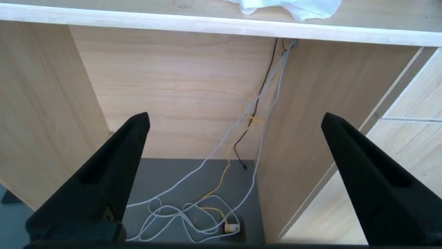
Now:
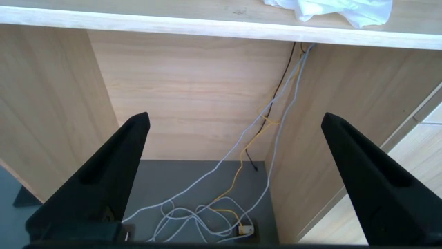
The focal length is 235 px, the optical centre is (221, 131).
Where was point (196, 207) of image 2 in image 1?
[183, 205]
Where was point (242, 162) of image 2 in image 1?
[230, 160]
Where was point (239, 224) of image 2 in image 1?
[225, 222]
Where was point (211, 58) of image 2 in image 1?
[195, 56]
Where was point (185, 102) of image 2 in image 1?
[171, 99]
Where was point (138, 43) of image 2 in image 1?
[121, 41]
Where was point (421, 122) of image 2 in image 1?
[382, 118]
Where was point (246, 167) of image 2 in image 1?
[234, 165]
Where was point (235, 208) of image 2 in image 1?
[221, 206]
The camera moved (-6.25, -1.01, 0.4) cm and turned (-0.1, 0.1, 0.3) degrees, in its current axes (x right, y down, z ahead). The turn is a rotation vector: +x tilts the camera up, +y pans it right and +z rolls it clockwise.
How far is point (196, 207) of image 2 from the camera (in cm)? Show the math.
Same point in image 1: (183, 205)
Lens distortion: small
Without the rotation = (183, 205) rotated by (0.1, -0.1, -0.3) degrees = (183, 205)
Shift in x = 183 - 196 = -13 px
Pixels from centre = 183 - 221 = -38 px
Depth = (focal length · move right - pixels from centre · move ahead) / shift = (235 · (-6.25) - (-38) · 0.4) / (-13) = (-1468.75 - (-15.2)) / (-13) = -1453.55 / (-13) = 111.8 cm
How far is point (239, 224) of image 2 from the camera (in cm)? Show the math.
Same point in image 1: (225, 222)
Lens distortion: small
Without the rotation = (225, 222) rotated by (0.1, -0.1, -0.3) degrees = (225, 222)
Shift in x = 225 - 239 = -14 px
Pixels from centre = 225 - 221 = 4 px
Depth = (focal length · move right - pixels from centre · move ahead) / shift = (235 · (-6.25) - 4 · 0.4) / (-14) = (-1468.75 - 1.6) / (-14) = -1470.35 / (-14) = 105.0 cm
